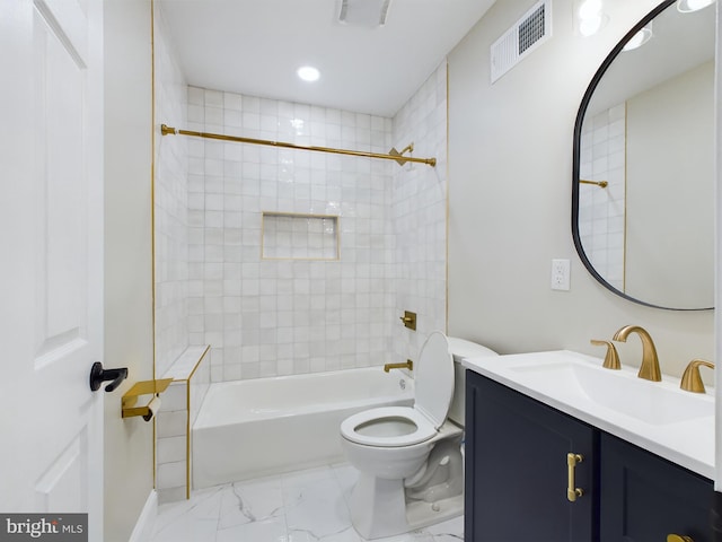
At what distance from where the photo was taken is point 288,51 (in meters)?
2.08

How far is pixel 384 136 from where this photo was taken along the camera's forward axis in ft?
9.80

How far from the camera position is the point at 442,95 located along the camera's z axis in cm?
219

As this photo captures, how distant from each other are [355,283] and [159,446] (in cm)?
172

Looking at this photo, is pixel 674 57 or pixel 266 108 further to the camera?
pixel 266 108

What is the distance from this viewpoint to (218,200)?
256cm

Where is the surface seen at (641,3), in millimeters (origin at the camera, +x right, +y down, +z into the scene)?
(902, -858, 1077)

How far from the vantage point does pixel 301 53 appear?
2.10 m

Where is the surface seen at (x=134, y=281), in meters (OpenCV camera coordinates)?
(-0.93, 0.04, 1.38)

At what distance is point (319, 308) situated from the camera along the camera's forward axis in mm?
2793

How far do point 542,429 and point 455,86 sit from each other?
1955 mm

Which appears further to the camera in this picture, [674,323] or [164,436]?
[164,436]

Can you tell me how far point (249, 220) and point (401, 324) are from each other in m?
1.48

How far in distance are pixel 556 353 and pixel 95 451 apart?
4.96ft

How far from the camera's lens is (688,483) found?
0.58 metres

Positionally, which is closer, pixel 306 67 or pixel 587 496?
pixel 587 496

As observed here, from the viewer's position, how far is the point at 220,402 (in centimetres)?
233

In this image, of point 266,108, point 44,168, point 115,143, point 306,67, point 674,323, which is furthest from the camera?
point 266,108

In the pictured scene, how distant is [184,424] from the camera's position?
1761 millimetres

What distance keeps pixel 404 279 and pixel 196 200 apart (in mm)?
1716

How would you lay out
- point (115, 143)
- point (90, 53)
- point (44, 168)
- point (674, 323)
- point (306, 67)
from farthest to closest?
point (306, 67), point (115, 143), point (674, 323), point (90, 53), point (44, 168)

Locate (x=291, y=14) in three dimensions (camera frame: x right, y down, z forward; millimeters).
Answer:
(-369, -1365, 1780)

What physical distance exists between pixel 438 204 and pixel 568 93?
1.00m
